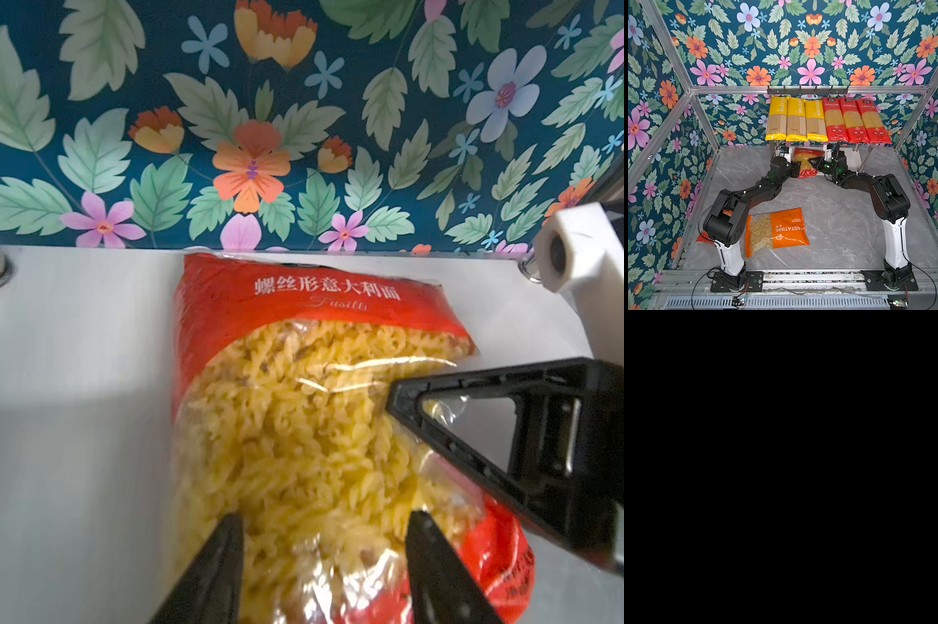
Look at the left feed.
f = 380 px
### For the fusilli bag @ x=306, y=397, what's the left/right correction for the gripper?
left: 0.8 centimetres

### Report the distance the fusilli bag @ x=306, y=397 lies ahead of the fingertips along the gripper's heading.
A) 6.3 centimetres B) 10.2 centimetres
A

